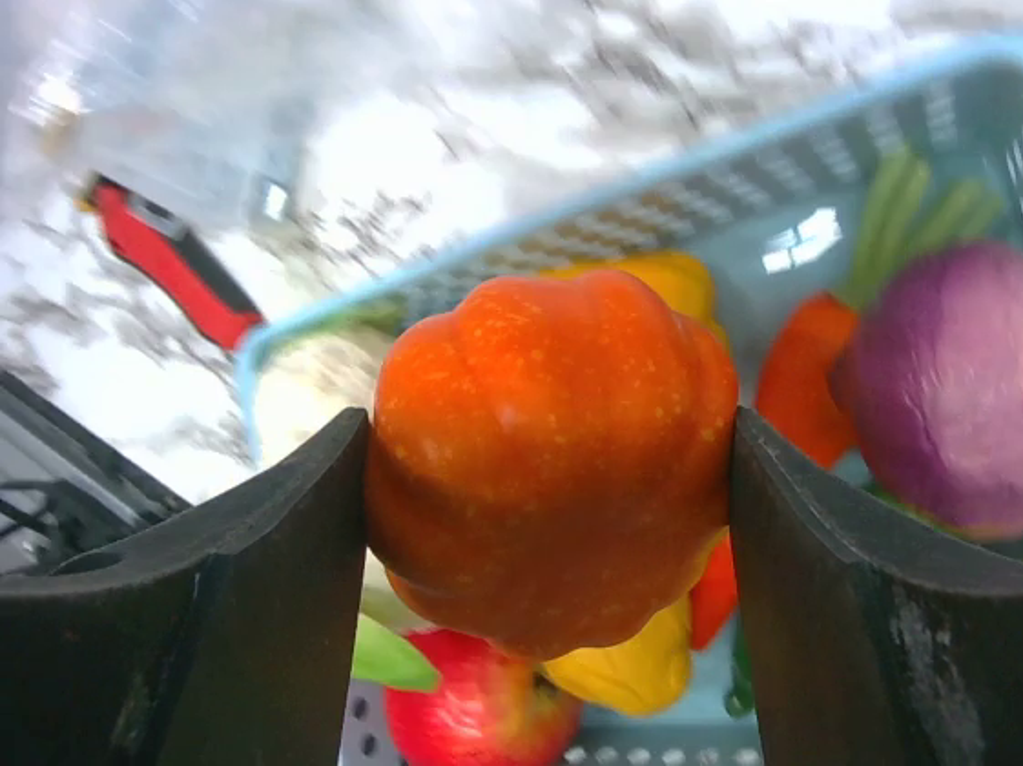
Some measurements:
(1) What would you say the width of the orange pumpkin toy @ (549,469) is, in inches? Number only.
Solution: 2.5
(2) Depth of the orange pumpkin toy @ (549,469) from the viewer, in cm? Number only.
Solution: 11.8
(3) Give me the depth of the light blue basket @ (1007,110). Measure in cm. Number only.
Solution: 18.2
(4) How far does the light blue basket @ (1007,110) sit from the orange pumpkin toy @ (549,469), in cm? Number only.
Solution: 15.3
